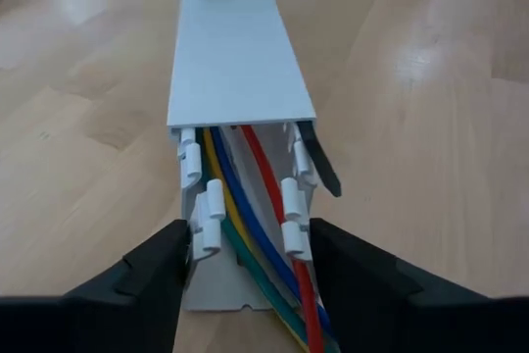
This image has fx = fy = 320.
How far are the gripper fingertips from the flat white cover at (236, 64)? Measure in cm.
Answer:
6.2cm from the fingertips.
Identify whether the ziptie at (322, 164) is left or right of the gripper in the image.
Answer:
Right, no doubt.
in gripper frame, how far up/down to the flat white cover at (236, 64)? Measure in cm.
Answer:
It's 5.5cm up.
